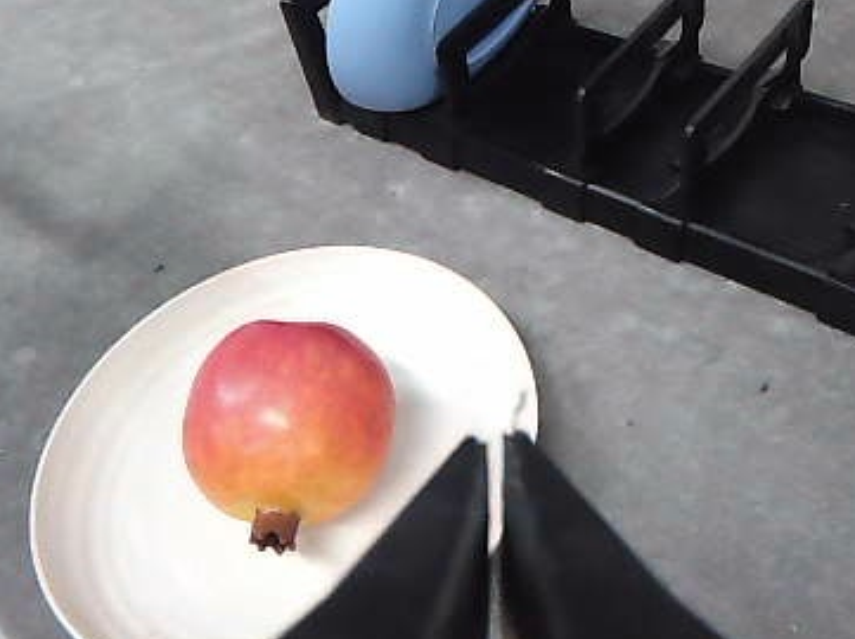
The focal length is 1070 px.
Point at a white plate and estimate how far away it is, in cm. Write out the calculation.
Position in the image: (157, 583)
Endpoints: (37, 574), (512, 329)
Size in pixels = sqrt((512 - 37)^2 + (574 - 329)^2) = 534 px
True size: about 20.3 cm
Distance = focal length * true size / size in pixels = 1070 * 20.3 / 534 = 40.7 cm
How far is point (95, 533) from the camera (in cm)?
42.0
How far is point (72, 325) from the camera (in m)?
0.520
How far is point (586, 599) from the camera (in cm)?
8.5
